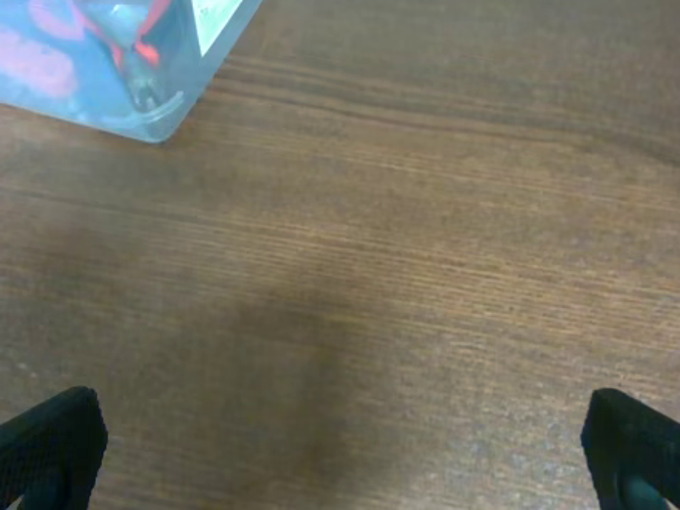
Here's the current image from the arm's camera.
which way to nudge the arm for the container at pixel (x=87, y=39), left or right left
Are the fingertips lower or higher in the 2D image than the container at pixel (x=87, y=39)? lower
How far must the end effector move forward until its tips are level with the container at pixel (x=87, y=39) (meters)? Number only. 0.133
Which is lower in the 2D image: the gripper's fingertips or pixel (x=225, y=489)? pixel (x=225, y=489)
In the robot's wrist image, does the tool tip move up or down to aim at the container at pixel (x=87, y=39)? up
